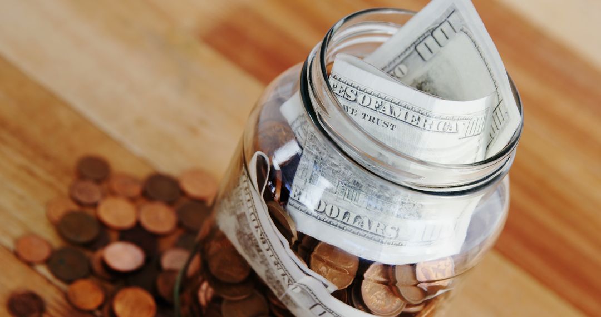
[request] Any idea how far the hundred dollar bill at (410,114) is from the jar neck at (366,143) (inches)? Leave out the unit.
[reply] 1.0
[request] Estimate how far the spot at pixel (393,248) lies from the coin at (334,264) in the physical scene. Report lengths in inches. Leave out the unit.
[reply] 1.0
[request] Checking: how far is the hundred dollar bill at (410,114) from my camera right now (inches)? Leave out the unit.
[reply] 14.9
